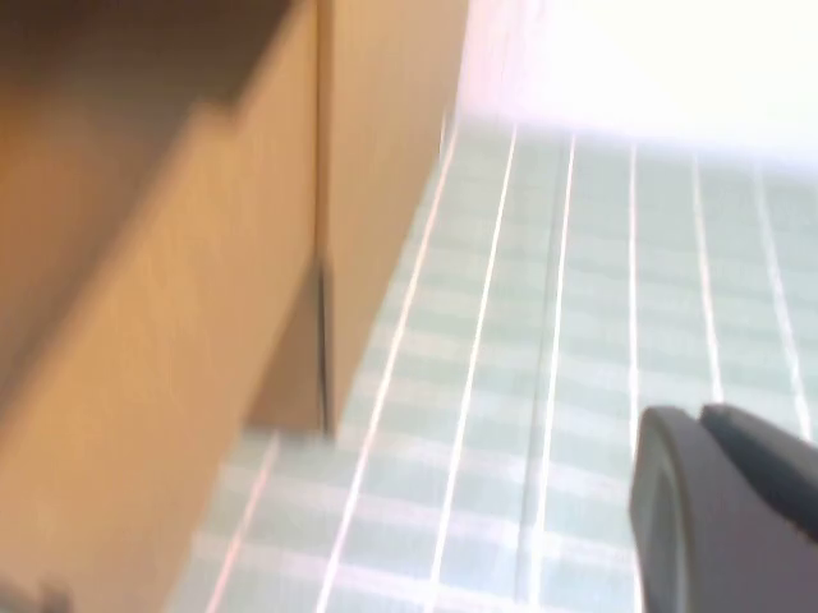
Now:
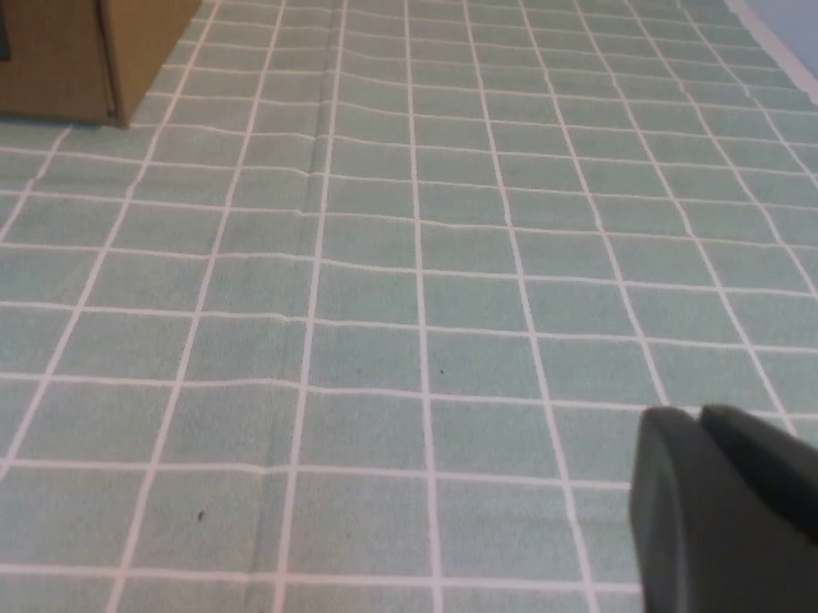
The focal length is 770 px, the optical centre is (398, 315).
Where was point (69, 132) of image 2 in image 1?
[278, 448]
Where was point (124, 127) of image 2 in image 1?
[331, 436]
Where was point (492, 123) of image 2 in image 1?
hidden
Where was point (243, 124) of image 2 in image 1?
[451, 438]
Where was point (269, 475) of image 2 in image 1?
out of view
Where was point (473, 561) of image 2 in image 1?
out of view
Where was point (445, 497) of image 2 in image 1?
out of view
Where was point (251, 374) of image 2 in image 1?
out of view
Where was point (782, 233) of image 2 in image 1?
out of view
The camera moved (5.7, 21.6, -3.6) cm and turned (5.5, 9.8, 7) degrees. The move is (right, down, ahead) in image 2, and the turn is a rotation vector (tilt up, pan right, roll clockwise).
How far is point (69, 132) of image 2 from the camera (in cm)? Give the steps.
Same point in image 1: (278, 448)
Lens distortion: small
Without the rotation = (278, 448) rotated by (-5.5, -9.8, -7) degrees = (157, 556)
Parallax in y = 556 - 132 = 424 px
Pixels from centre = 556 - 315 = 241 px
Depth = (focal length · move down - pixels from centre · move ahead) / parallax = (770 · 21.6 - 241 · (-3.6)) / 424 = (16632 - (-867.6)) / 424 = 17499.6 / 424 = 41.3 cm
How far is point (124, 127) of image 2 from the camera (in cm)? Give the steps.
Same point in image 1: (331, 436)
Lens distortion: small
Without the rotation = (331, 436) rotated by (-5.5, -9.8, -7) degrees = (213, 534)
Parallax in y = 534 - 127 = 407 px
Pixels from centre = 534 - 315 = 219 px
Depth = (focal length · move down - pixels from centre · move ahead) / parallax = (770 · 21.6 - 219 · (-3.6)) / 407 = (16632 - (-788.4)) / 407 = 17420.4 / 407 = 42.8 cm
